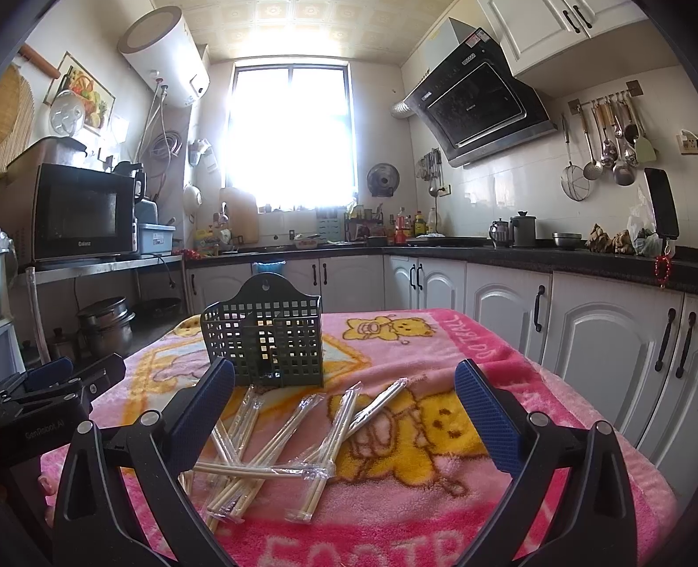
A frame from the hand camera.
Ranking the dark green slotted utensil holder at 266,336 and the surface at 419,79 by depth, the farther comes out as the surface at 419,79.
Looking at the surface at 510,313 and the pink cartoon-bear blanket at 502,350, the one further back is the surface at 510,313.
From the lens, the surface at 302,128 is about 212.9 cm away.
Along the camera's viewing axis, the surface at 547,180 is 97.6 cm out.
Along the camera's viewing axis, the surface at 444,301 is 109.6 cm out.
